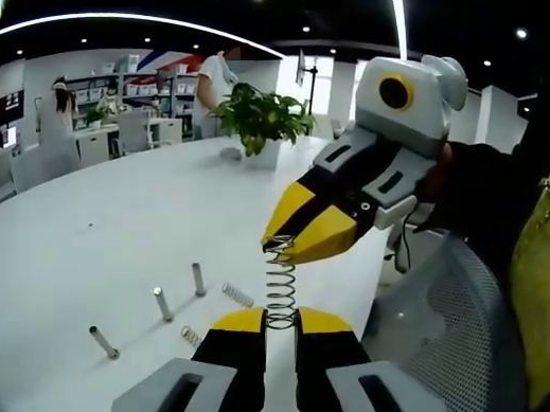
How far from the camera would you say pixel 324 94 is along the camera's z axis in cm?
501.0

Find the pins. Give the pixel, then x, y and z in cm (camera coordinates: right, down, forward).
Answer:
[198,279], at (-10.7, 10.1, 28.8)

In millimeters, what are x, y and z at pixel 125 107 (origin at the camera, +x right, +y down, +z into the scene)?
(-3425, -2223, 3912)

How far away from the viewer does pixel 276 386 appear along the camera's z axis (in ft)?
0.619

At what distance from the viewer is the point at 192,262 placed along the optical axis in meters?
0.365

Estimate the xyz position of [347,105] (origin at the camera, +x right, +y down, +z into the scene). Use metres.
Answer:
(1.723, -2.445, 4.846)

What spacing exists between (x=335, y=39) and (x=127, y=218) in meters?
5.031

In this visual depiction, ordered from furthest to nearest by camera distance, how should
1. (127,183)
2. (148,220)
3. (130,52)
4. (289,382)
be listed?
(130,52) > (127,183) > (148,220) > (289,382)

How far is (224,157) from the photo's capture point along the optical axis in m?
1.023

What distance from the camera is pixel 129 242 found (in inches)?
15.11

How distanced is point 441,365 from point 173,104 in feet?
14.854

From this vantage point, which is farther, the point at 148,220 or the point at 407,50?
the point at 407,50

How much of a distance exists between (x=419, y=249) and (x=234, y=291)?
1060 millimetres

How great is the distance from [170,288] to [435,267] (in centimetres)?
38.0

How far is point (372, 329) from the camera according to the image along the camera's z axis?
0.894 feet

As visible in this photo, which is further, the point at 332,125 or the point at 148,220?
the point at 332,125

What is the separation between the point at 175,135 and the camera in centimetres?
293.0

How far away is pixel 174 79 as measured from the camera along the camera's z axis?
11.153 ft
